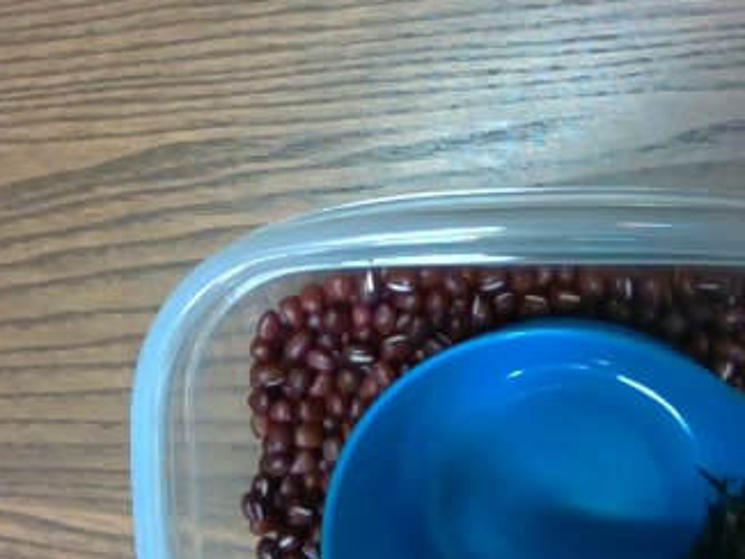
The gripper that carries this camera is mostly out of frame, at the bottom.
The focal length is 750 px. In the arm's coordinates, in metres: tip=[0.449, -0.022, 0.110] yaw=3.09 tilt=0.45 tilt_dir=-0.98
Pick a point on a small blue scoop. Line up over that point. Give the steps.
Small blue scoop: at (521, 493)
Spot straight below the gripper: (405, 432)
Error right in the picture ≈ 0.021 m
Error up in the picture ≈ -0.016 m
Picture right, in the arm's axes = (cos(yaw), sin(yaw)) = (cos(3.09), sin(3.09)) = (-0.999, 0.052)
Picture up, in the arm's axes = (-sin(yaw), cos(yaw)) = (-0.052, -0.999)
Move = error right * picture right + error up * picture up = 0.021 * (-0.999, 0.052) + (-0.016) * (-0.052, -0.999) = (-0.020, 0.017) m
Goal = tip + move = (0.449, -0.022) + (-0.020, 0.017) = (0.429, -0.005) m
Distance to move = sqrt((-0.020)^2 + 0.017^2) = 0.026 m
Lined up already (within 0.02 m)? 0.026 >= 0.02, so no
